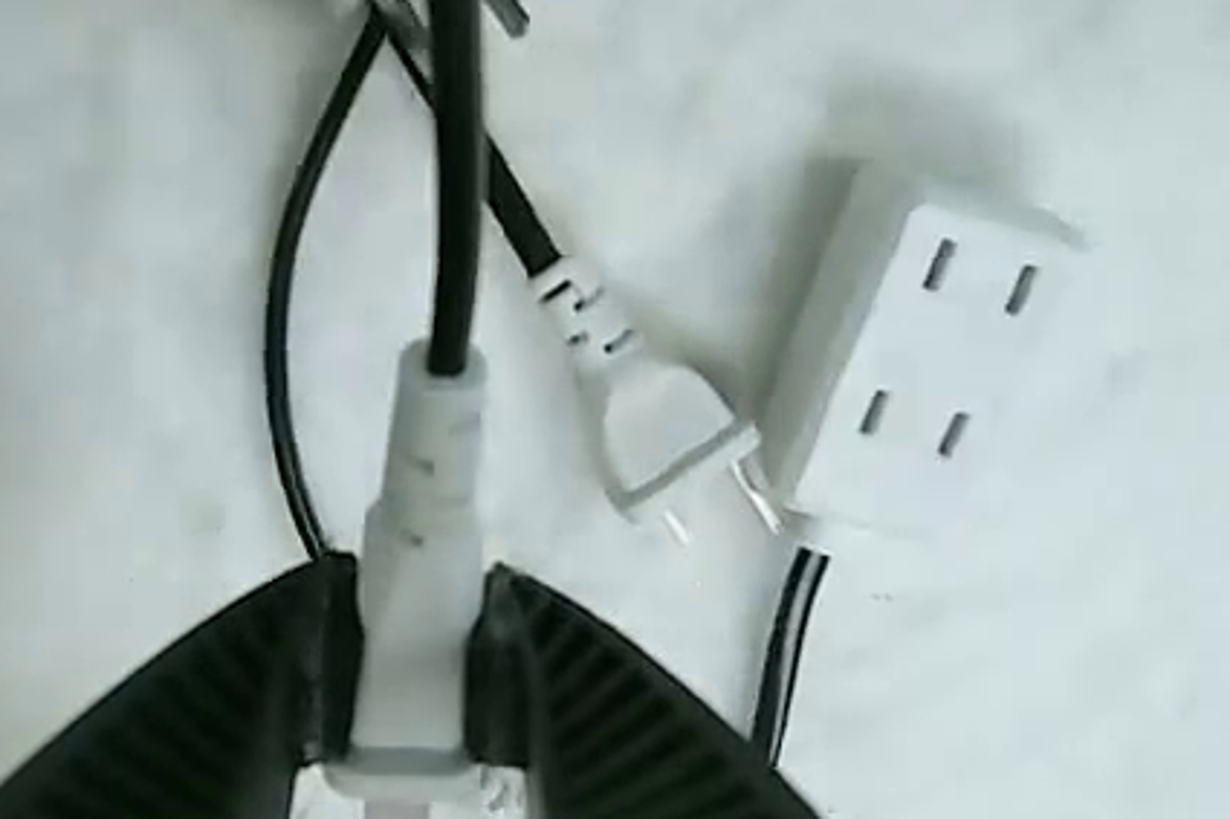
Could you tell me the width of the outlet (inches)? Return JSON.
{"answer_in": 1.2}
